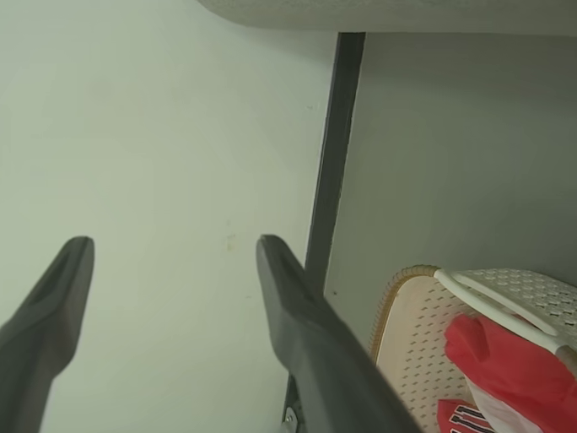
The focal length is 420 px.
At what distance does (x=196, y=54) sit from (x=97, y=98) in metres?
0.147

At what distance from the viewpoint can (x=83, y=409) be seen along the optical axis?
0.710 meters

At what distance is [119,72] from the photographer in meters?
0.520

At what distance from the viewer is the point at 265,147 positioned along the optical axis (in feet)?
2.187

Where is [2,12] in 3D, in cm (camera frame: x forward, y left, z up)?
(43.1, 32.9, 24.3)

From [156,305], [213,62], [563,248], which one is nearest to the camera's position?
[563,248]

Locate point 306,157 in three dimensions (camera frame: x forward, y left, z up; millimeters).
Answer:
(709, -27, 97)

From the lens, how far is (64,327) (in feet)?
0.260

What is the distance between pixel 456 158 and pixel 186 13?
381 mm

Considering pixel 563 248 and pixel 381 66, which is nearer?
pixel 563 248

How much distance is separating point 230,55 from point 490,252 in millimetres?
409

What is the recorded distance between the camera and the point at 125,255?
2.060 ft

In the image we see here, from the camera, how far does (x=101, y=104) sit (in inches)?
20.63

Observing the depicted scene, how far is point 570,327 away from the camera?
1.199 ft

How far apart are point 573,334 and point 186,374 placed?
636mm

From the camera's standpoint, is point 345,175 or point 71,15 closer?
point 71,15

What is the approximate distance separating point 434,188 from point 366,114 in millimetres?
168

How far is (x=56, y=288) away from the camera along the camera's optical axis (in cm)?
8.2

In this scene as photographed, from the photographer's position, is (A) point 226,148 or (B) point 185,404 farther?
(B) point 185,404

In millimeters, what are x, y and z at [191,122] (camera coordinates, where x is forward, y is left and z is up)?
(594, 140, 137)

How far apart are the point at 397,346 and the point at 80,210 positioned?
0.458 meters

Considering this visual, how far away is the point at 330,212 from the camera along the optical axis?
30.27 inches

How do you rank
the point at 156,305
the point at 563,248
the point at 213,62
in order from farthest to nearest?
the point at 156,305
the point at 213,62
the point at 563,248
